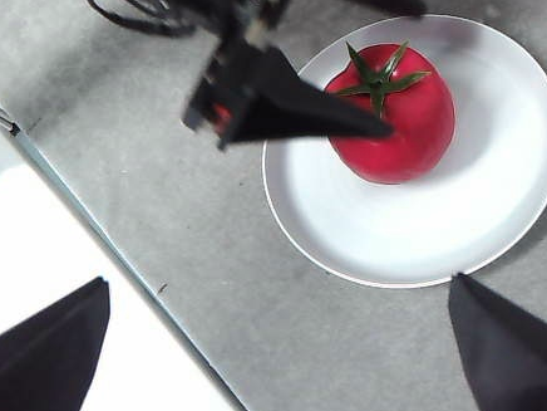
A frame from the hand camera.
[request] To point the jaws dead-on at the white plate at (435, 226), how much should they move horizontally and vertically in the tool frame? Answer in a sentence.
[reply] To center the white plate at (435, 226) on the tool axis, the gripper moves 0.093m to the right and 0.090m down.
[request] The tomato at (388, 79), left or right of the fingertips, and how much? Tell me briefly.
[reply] Looks like 0.061m to the right.
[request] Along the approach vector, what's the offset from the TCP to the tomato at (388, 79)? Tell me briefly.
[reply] Still 0.210m.
